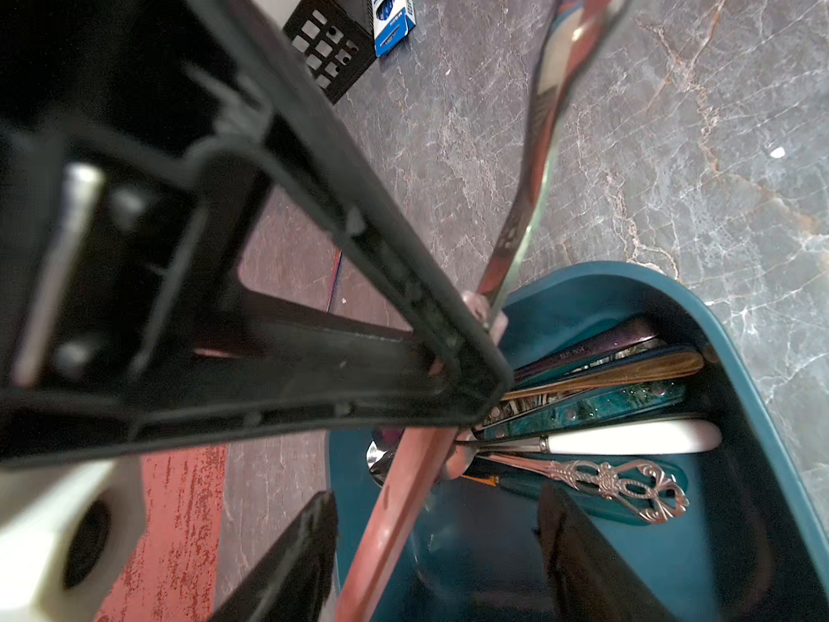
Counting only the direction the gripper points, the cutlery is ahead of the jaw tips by 0.07 m.
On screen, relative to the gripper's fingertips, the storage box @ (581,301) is higher.
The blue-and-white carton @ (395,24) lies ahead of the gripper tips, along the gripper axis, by 0.39 m.
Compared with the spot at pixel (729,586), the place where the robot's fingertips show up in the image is higher.
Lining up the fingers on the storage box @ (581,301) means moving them 0.07 m right and 0.01 m up.
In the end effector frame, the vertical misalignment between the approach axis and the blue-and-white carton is 0.17 m up.
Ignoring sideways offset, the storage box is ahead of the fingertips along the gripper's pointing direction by 0.10 m.
